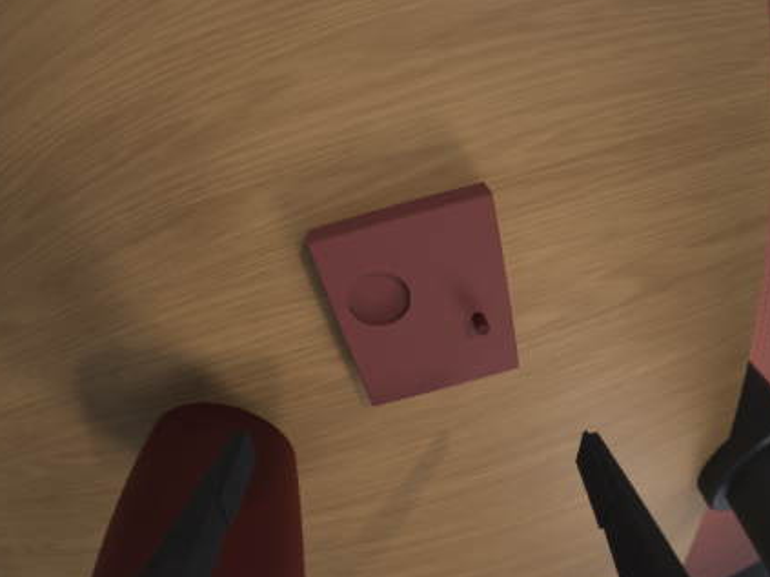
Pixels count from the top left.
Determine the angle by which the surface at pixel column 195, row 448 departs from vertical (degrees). 5°
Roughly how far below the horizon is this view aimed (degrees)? 59°
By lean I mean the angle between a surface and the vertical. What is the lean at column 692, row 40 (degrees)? 90°
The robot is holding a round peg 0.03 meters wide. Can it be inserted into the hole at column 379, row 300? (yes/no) no
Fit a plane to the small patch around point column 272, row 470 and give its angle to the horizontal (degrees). 84°
